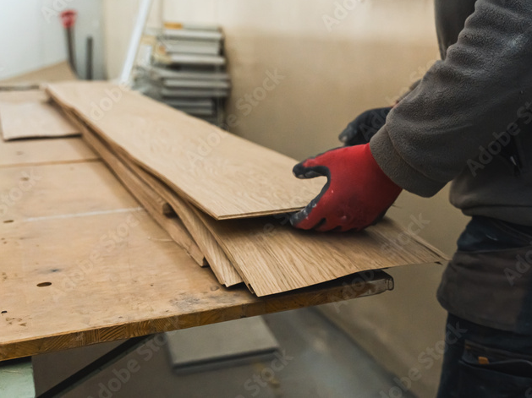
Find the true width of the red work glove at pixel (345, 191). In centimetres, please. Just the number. 11.9
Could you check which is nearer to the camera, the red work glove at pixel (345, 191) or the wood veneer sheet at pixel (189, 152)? red work glove
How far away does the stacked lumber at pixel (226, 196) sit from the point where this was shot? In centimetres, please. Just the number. 117.0
